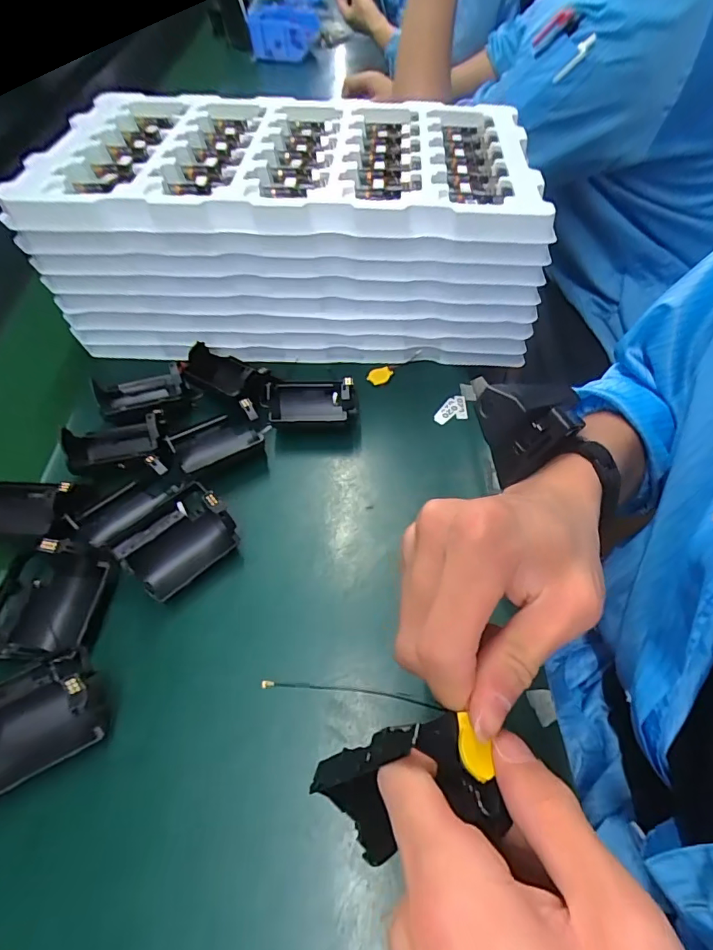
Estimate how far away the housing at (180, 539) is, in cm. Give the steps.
Edge pixels: (136, 580), (224, 508)
Physical size ≈ 7.9 cm
Size in the image = √((224 − 136)² + (580 − 508)²) = 114 px
Focal length ≈ 480 px
Distance = focal length × physical size / size in the image = 480 × 7.9 / 114 = 33.3 cm
